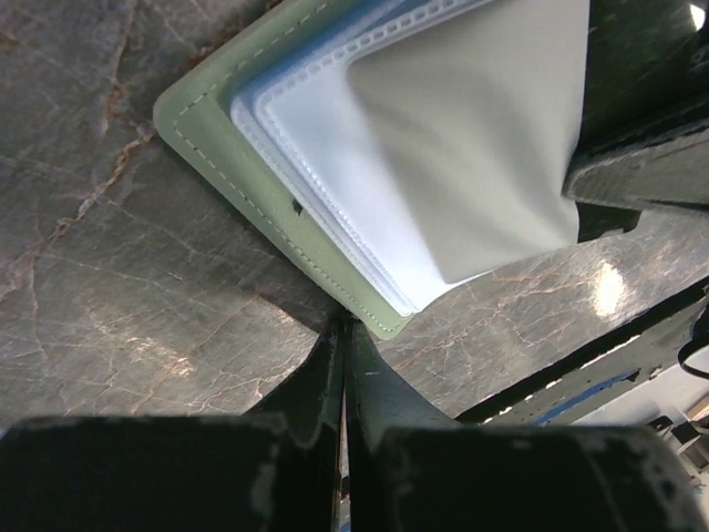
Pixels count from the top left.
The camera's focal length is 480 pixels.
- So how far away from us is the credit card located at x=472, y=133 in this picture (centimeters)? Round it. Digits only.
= 10
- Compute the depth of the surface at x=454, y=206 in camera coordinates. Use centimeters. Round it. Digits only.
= 11
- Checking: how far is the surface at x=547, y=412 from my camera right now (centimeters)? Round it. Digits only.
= 33
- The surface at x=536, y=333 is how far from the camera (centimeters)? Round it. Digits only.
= 22
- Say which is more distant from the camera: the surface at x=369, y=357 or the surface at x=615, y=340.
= surface at x=615, y=340
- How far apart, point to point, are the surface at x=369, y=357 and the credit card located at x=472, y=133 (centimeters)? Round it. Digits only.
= 5
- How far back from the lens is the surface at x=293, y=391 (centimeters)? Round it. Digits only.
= 9
